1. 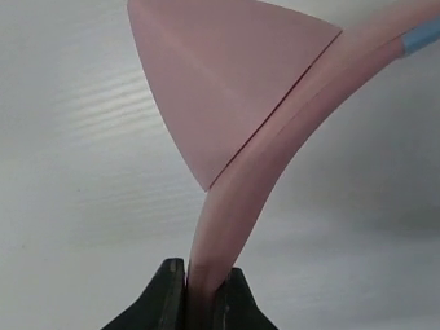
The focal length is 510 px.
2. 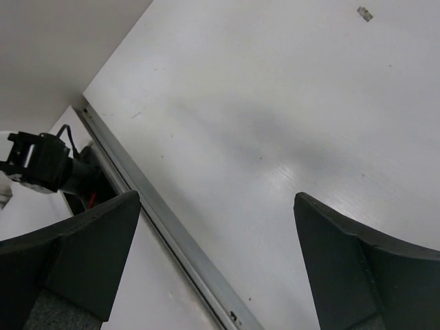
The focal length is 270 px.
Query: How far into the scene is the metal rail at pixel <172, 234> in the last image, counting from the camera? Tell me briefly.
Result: Depth: 39.1 cm.
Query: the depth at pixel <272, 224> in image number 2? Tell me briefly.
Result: Somewhere near 32.0 cm.
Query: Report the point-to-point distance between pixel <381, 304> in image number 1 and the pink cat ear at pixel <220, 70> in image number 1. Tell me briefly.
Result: It comes to 22.3 cm.
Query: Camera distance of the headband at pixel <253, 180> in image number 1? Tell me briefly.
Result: Somewhere near 11.7 cm.
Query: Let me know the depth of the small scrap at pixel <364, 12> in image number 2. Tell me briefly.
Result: Looks like 36.2 cm.
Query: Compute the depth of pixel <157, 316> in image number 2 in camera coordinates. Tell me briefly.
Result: Looks like 35.0 cm.
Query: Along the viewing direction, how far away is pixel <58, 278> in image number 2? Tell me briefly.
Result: Maybe 7.9 cm.
